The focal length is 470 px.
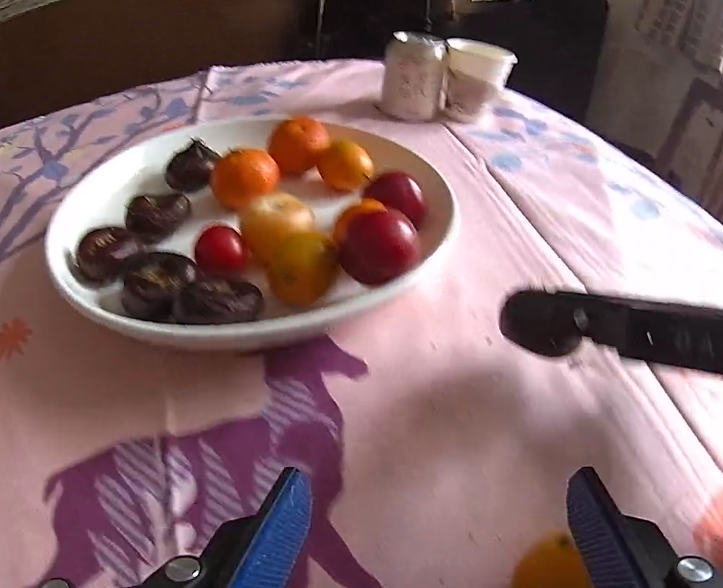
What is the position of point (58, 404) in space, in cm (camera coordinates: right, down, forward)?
(-15.1, 4.7, 19.3)

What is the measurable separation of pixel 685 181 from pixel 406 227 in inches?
33.98

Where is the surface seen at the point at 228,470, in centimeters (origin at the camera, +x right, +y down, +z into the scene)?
(-5.6, 6.9, 17.8)

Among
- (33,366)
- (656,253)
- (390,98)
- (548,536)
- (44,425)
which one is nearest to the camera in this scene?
(548,536)

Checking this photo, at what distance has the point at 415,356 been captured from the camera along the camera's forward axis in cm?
23.1

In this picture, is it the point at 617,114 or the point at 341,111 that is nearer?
the point at 341,111

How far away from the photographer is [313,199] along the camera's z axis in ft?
1.064

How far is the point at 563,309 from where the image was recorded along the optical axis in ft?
0.564

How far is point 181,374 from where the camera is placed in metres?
0.213

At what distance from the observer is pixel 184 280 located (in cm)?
21.8

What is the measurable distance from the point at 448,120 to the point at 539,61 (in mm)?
1058

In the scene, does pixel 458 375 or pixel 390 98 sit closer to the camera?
pixel 458 375

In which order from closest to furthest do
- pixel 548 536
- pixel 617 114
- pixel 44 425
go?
pixel 548 536, pixel 44 425, pixel 617 114

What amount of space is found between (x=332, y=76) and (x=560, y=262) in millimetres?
419

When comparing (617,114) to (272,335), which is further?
(617,114)

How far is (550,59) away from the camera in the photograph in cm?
128.6

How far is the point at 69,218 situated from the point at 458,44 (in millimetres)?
415

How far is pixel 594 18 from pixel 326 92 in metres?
1.228

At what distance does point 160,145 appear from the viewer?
33.6 cm

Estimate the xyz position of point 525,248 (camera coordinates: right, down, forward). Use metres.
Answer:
(0.111, -0.033, 0.309)

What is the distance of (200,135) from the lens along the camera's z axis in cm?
35.4

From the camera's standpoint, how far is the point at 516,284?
0.281 m

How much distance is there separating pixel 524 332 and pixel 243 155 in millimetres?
207
